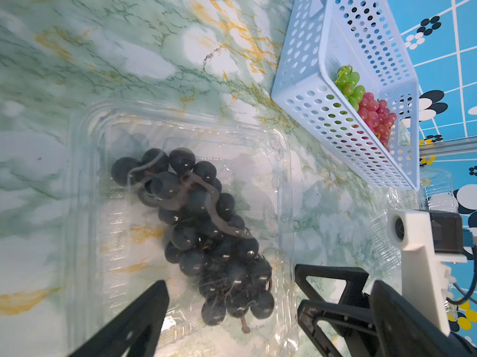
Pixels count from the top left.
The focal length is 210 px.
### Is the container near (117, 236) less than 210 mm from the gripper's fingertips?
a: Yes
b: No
a

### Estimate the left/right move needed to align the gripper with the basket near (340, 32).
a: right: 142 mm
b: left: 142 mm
a

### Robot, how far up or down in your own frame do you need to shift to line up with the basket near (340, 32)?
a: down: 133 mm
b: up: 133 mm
b

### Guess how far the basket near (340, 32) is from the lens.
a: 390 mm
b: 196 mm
a

